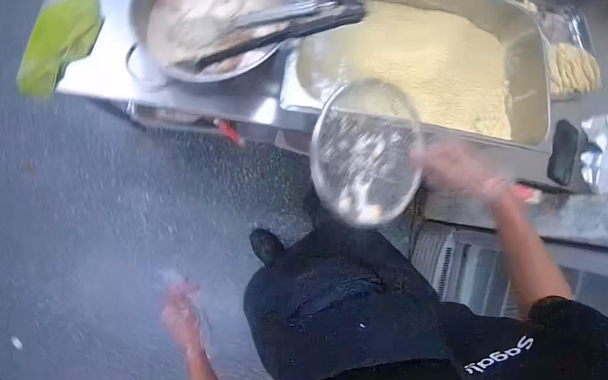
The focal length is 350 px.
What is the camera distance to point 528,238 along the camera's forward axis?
0.367 meters

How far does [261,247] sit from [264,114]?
2.333ft

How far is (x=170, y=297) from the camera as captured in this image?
0.544m

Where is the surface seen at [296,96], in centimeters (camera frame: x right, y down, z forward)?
(-1.1, -12.9, 47.4)

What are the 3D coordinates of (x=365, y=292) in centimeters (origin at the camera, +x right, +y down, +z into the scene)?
(8.1, 14.0, 45.3)

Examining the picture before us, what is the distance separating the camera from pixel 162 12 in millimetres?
479

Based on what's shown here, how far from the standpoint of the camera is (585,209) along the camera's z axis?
59.9cm

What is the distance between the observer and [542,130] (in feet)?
2.059

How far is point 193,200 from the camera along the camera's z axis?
129.7cm

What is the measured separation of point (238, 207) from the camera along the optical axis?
1.321 metres

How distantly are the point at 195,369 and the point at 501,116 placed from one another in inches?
30.25

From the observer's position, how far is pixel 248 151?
52.36 inches

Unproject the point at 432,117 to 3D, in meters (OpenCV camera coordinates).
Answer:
(0.244, -0.138, 0.623)

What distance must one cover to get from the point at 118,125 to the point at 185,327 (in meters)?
1.011

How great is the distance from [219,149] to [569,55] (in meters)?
1.213

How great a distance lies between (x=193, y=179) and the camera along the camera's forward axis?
4.294 feet

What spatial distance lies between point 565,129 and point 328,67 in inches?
24.95
